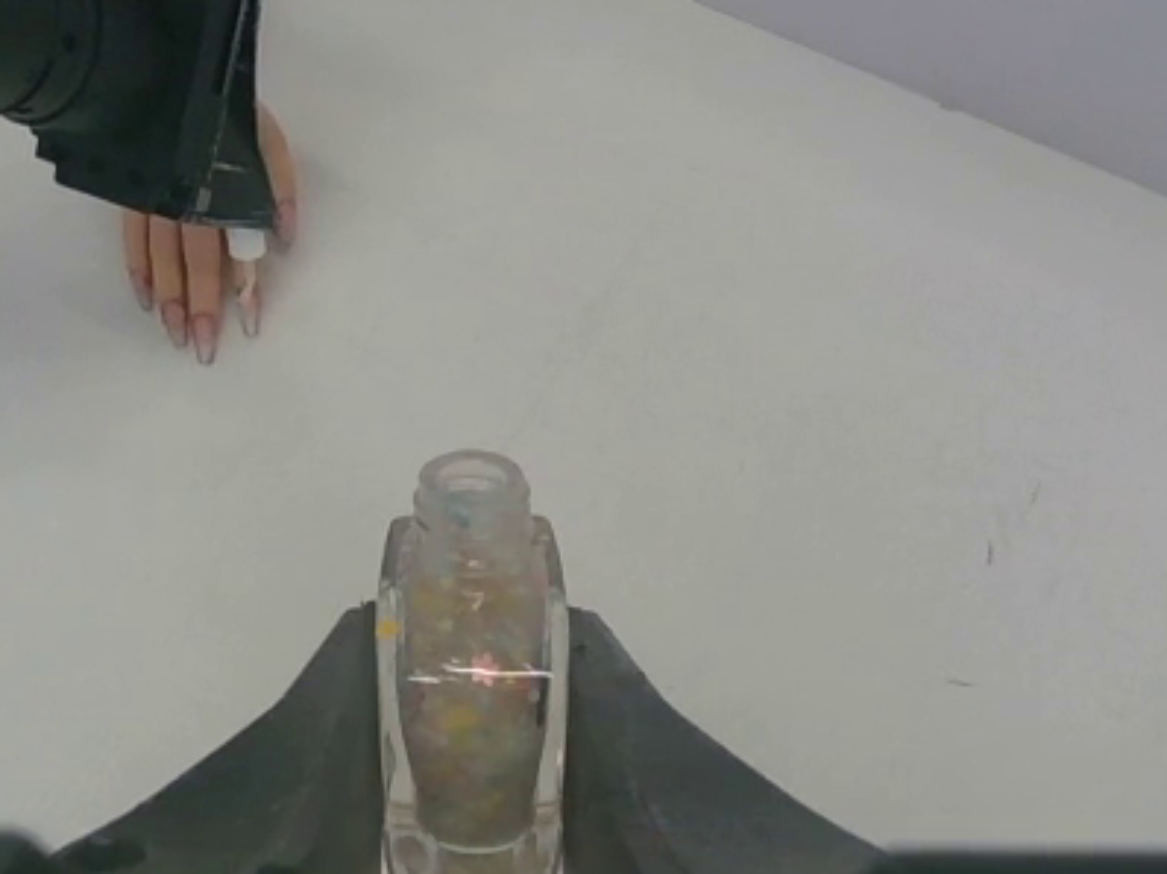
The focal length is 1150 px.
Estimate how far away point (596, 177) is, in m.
0.617
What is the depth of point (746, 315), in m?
0.572
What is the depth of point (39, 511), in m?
0.488
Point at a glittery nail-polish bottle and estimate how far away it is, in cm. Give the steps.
Position in the image: (473, 611)
Opposite edges: (382, 668), (564, 668)
Apparent span = 564 - 382 = 182 px
Actual span ≈ 1.9 cm
Depth = focal length · actual span / apparent span = 1150 · 1.9 / 182 = 12.0 cm
